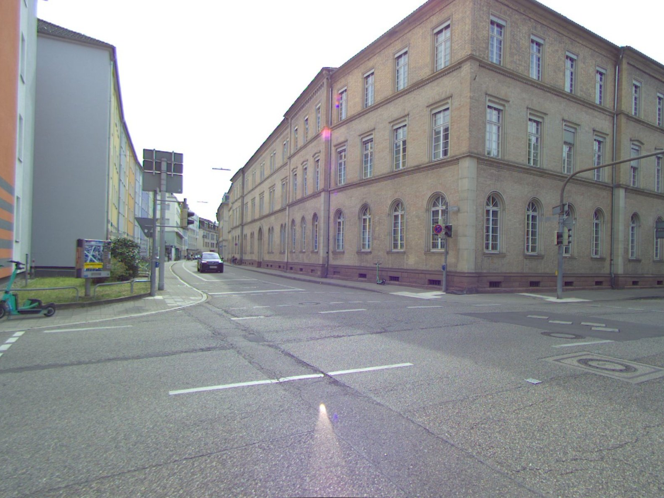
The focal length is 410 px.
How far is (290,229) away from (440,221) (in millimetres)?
18862

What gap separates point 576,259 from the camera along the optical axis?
74.6 feet

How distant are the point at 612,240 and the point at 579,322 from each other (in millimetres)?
18455

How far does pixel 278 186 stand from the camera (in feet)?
135

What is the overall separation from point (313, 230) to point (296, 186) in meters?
5.31

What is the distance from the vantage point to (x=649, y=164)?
86.8 feet

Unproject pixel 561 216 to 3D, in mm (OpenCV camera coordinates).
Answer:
(12528, -1737, 22340)

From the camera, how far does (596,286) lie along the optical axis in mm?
22339

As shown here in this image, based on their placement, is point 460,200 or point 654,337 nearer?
point 654,337

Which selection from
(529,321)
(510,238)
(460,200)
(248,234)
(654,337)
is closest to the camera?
(654,337)

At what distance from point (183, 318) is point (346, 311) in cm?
393

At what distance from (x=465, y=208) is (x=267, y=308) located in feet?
35.8

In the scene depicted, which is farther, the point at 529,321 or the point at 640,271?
the point at 640,271

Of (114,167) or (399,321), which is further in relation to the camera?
(114,167)

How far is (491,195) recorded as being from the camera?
1949 centimetres

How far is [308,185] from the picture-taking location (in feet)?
103

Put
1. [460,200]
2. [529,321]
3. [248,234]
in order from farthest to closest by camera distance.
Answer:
[248,234] > [460,200] > [529,321]

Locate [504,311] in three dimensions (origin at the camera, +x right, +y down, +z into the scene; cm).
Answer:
(482, 166, 1138)

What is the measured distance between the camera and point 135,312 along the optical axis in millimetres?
10225

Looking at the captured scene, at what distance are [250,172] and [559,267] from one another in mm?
42662

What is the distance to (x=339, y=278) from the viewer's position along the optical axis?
977 inches

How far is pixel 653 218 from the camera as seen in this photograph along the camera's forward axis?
2586 centimetres

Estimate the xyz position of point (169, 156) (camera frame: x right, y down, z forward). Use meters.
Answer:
(-6.53, -3.55, 16.42)
